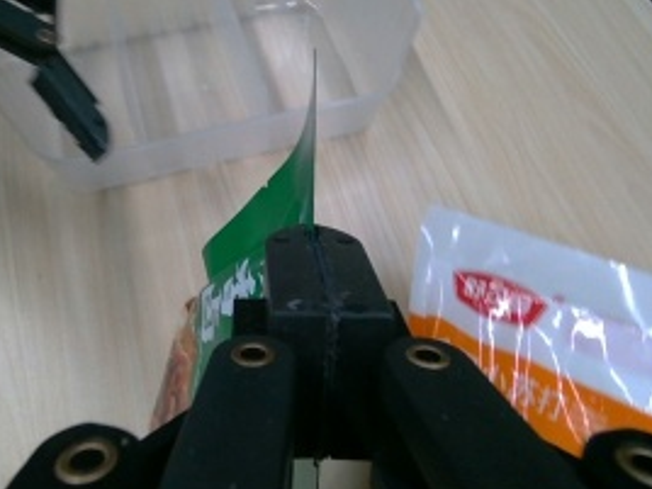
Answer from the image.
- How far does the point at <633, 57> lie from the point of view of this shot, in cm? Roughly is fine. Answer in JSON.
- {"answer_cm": 44}
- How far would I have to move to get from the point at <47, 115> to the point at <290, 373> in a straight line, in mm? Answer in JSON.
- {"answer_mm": 321}
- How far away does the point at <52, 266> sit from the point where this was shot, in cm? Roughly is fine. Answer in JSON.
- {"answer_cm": 30}
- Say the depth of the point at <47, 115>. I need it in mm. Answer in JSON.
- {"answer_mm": 318}
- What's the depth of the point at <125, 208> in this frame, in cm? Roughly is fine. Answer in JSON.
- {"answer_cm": 32}
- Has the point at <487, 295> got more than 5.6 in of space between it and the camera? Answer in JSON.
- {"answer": true}
